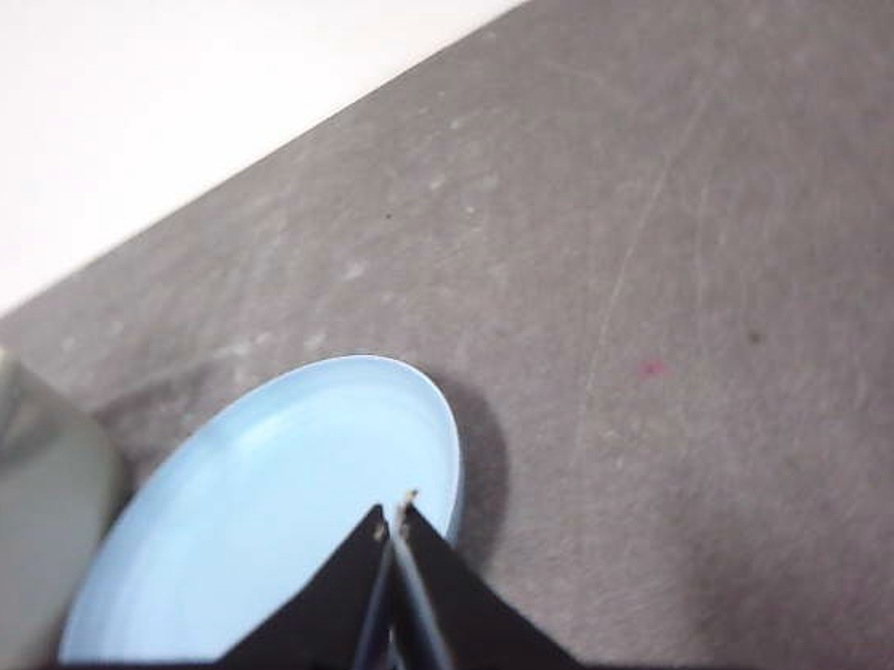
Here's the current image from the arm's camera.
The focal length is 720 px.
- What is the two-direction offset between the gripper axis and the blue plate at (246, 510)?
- Move the gripper 7.1cm left and 11.2cm down.
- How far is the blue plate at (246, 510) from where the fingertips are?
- It measures 23.2cm.
